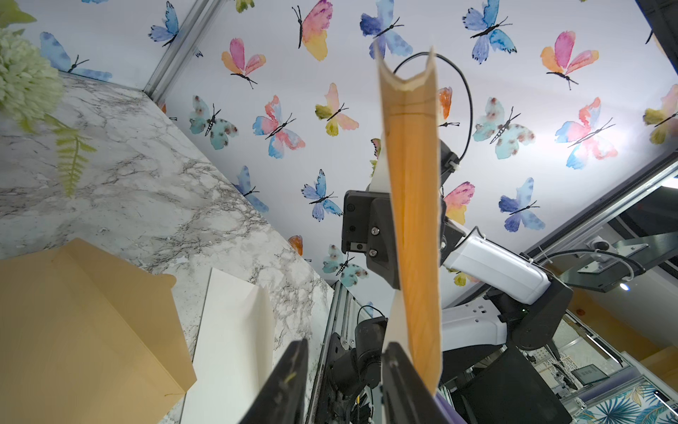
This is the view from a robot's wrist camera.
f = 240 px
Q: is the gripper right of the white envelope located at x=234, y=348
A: yes
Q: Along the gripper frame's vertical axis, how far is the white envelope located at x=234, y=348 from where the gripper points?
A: Shift 25.2 centimetres down.
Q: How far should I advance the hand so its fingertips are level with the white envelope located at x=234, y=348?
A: 18.2 centimetres ahead.
